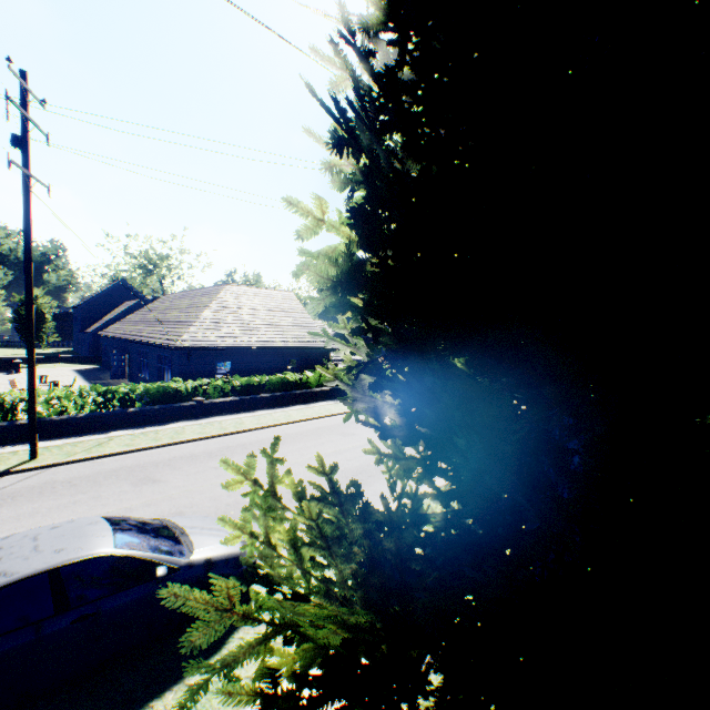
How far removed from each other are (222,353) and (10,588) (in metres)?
18.1

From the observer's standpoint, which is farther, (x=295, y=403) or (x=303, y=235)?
(x=295, y=403)

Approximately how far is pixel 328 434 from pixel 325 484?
16.9 ft

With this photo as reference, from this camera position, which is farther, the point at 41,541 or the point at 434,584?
the point at 41,541

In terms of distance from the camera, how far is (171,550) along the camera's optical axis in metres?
5.27

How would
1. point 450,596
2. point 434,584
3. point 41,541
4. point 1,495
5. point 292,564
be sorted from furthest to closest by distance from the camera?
point 1,495 > point 41,541 > point 434,584 > point 292,564 > point 450,596

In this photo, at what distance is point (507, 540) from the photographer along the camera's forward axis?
266 centimetres

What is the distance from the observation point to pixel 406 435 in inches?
101

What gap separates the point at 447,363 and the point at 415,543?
1.55 metres

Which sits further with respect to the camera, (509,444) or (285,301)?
(285,301)

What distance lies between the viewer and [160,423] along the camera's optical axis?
642 inches

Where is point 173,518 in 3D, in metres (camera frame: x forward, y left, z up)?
(6.48, 3.31, -2.99)

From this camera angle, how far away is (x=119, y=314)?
1742 inches

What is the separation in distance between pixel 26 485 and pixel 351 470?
925 cm

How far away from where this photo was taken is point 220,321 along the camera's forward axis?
22.8 meters

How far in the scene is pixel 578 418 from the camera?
8.63 feet

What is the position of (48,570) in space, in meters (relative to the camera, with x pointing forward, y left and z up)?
(4.27, 3.69, -2.60)

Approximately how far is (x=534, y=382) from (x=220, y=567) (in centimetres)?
555

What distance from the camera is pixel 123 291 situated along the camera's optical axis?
53250 millimetres

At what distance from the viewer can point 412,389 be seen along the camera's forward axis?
286 centimetres

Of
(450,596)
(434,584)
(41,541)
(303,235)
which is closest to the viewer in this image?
(450,596)

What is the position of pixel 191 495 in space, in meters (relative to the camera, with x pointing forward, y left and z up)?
(9.65, 4.45, -3.81)

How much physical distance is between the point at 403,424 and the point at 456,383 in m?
0.75
